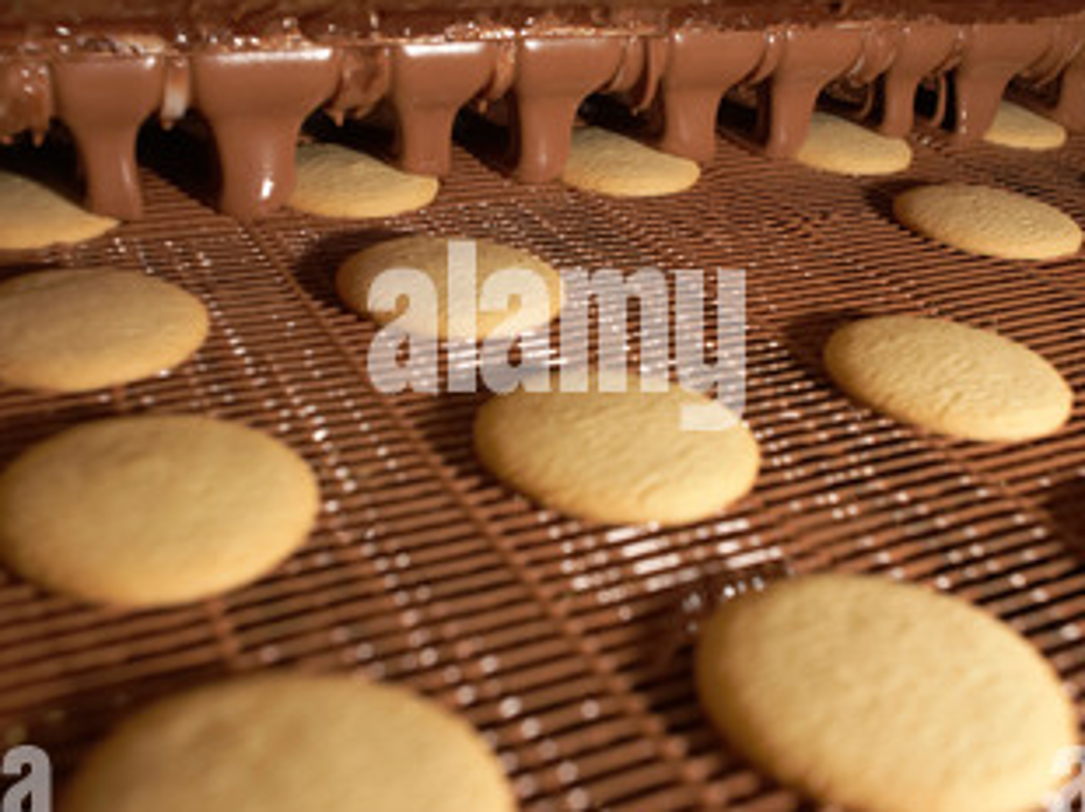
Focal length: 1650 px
Camera-to-pale biscuit at (288, 782) range (mm)?
=> Approximately 201 millimeters
